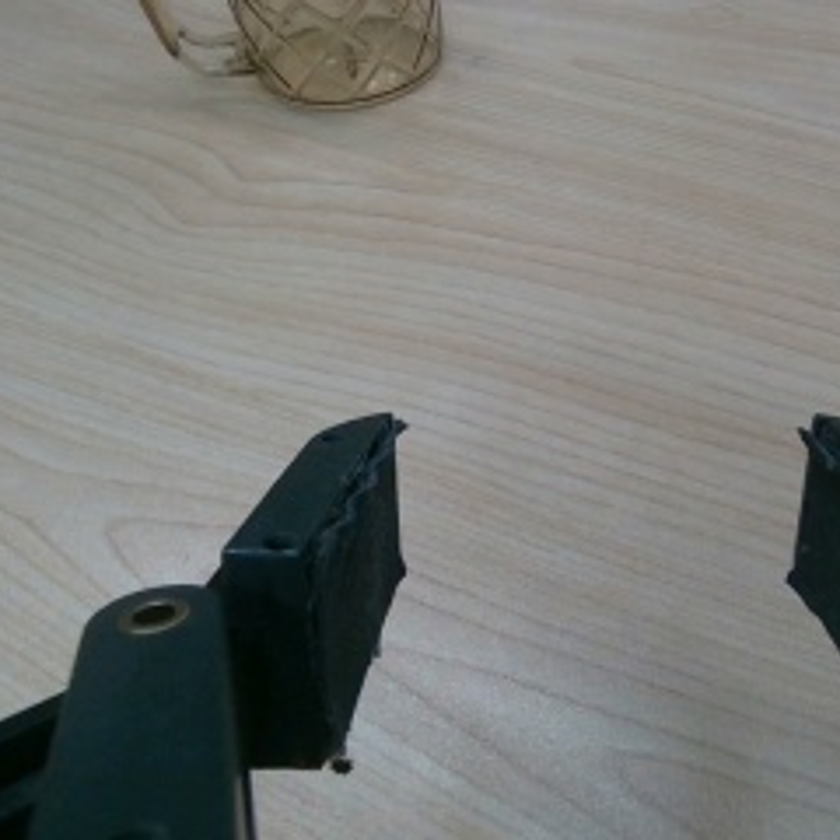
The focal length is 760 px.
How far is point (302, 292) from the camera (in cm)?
21.0
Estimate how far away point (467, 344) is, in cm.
19.5
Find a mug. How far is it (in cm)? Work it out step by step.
Pixel: (337, 54)
Opposite edges: (173, 54), (439, 54)
Span in pixels = 439 − 173 = 266 px
Actual span ≈ 9.4 cm
Depth = focal length × actual span / span in pixels = 760 × 9.4 / 266 = 26.9 cm
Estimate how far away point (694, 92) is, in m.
0.266
